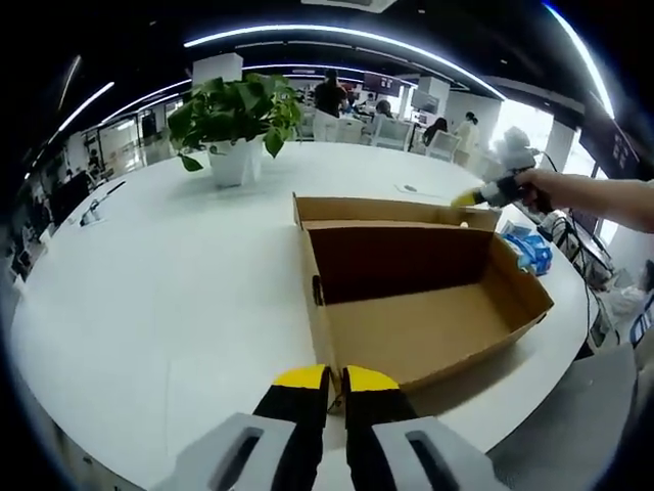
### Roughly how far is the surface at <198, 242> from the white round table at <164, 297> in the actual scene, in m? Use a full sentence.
The estimated distance from the white round table at <164, 297> to the surface at <198, 242> is 0.119 m.

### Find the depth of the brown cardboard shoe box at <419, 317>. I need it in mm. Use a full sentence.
The range from the camera to the brown cardboard shoe box at <419, 317> is 250 mm.

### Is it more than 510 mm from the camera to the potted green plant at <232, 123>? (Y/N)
N

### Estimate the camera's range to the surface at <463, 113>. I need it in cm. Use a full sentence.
The camera sees the surface at <463, 113> at a depth of 388.6 cm.

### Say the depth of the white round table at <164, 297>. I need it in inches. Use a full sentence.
The camera is separated from the white round table at <164, 297> by 8.8 in.

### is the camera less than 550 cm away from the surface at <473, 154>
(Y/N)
Y

